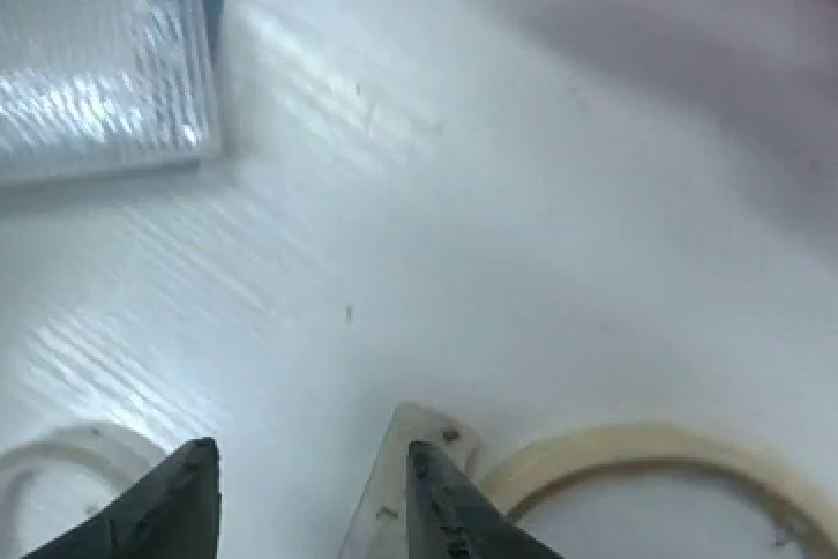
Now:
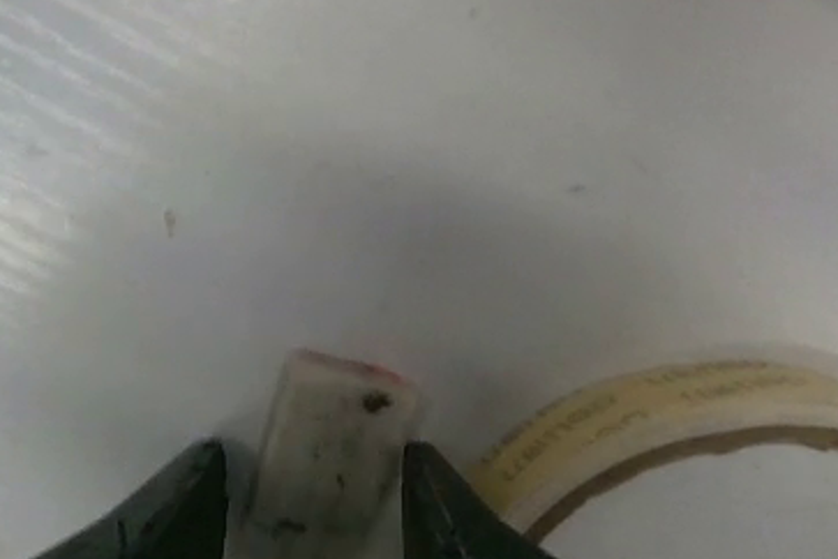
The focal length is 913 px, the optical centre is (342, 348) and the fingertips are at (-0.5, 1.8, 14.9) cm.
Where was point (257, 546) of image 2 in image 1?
[365, 524]
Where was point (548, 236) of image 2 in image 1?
[577, 345]
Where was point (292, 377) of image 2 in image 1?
[399, 417]
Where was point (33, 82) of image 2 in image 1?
[282, 219]
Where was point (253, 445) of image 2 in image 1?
[372, 457]
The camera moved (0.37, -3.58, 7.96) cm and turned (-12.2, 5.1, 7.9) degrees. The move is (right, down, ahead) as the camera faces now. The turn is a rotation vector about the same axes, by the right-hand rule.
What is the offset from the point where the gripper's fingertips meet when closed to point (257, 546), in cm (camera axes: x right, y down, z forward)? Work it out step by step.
Match in image 1: (365, 524)
Lens distortion: small
Without the rotation = (365, 524) rotated by (12.2, -5.1, -7.9) degrees = (294, 329)
Parallax in y = 329 - 546 = -217 px
Pixels from centre = 329 - 348 = -19 px
Depth = (focal length · move down - pixels from centre · move ahead) / parallax = (913 · (-3.58) - (-19) · 7.96) / (-217) = (-3268.54 - (-151.24)) / (-217) = -3117.3 / (-217) = 14.4 cm
Right of the camera = (x - centre x) · depth / focal length = (257 - 342) · 14.4 / 913 = -1.3 cm
Down from the camera = (y - centre y) · depth / focal length = (546 - 348) · 14.4 / 913 = 3.1 cm
Offset = (right, down, depth) - fingertips = (-1.3, 3.1, 14.4) - (-0.5, 1.8, 14.9) = (-0.8, 1.3, -0.5) cm
Would closing now pinch that exact spot? yes
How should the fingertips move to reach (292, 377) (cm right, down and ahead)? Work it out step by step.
Match in image 1: (399, 417)
Lens distortion: small
Without the rotation = (399, 417) rotated by (12.2, -5.1, -7.9) degrees = (313, 219)
Parallax in y = 219 - 377 = -158 px
Pixels from centre = 219 - 348 = -129 px
Depth = (focal length · move down - pixels from centre · move ahead) / parallax = (913 · (-3.58) - (-129) · 7.96) / (-158) = (-3268.54 - (-1026.84)) / (-158) = -2241.7 / (-158) = 14.2 cm
Right of the camera = (x - centre x) · depth / focal length = (292 - 342) · 14.2 / 913 = -0.8 cm
Down from the camera = (y - centre y) · depth / focal length = (377 - 348) · 14.2 / 913 = 0.5 cm
Offset = (right, down, depth) - fingertips = (-0.8, 0.5, 14.2) - (-0.5, 1.8, 14.9) = (-0.3, -1.3, -0.7) cm
Would closing now pinch that exact spot? maybe
